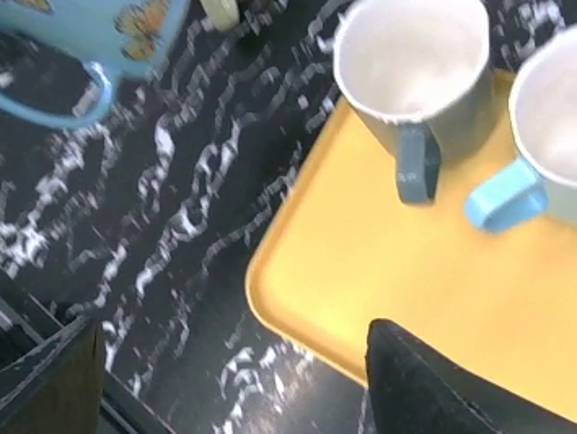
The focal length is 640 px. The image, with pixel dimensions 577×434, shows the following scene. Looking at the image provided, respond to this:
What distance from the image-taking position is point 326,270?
443 millimetres

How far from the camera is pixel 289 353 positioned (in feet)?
1.443

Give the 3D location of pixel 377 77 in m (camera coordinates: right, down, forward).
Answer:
(0.047, -0.074, 0.350)

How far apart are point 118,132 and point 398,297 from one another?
0.282 m

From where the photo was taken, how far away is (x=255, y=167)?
0.490 metres

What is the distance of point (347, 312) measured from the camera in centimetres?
43.0

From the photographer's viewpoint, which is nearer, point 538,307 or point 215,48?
point 538,307

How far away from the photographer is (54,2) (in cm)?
31.8

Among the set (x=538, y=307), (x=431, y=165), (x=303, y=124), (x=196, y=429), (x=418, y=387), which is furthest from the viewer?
(x=303, y=124)

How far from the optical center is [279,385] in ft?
1.430

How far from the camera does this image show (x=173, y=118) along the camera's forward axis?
53.0 cm

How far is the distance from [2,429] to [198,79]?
47.2cm

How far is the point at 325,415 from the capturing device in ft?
1.377

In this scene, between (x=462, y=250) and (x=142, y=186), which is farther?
(x=142, y=186)

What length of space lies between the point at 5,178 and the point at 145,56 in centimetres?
29.9

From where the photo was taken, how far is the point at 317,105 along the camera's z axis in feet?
1.594

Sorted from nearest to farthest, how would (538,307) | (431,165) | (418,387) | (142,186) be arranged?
1. (418,387)
2. (431,165)
3. (538,307)
4. (142,186)

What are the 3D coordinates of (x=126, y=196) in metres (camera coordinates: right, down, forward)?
(-0.136, -0.017, 0.526)

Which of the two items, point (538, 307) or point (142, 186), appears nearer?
point (538, 307)

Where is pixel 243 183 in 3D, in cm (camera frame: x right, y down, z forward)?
(-3.5, -2.5, 48.9)

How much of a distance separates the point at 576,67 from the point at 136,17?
0.220m

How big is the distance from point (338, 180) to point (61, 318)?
10.10 inches

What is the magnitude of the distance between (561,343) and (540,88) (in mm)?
155
